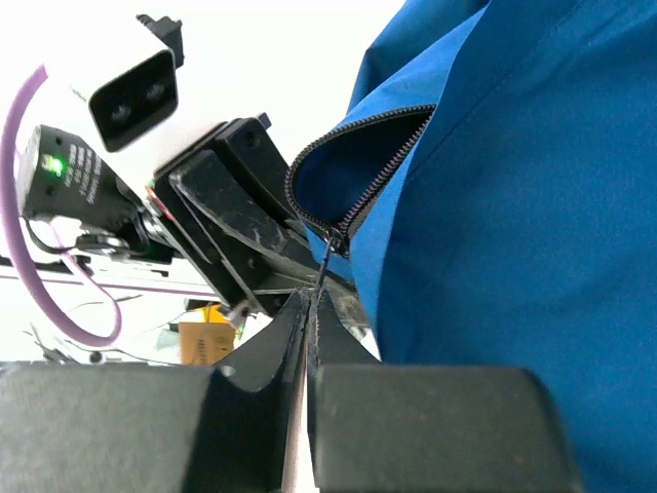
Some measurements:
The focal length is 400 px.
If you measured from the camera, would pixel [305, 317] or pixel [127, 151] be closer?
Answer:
That's pixel [305, 317].
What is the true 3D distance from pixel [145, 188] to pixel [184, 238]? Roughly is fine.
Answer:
It comes to 32 mm.
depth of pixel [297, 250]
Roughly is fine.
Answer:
About 193 mm.
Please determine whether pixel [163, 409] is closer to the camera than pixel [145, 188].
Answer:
Yes.
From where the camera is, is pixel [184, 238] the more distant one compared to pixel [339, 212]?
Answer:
Yes.
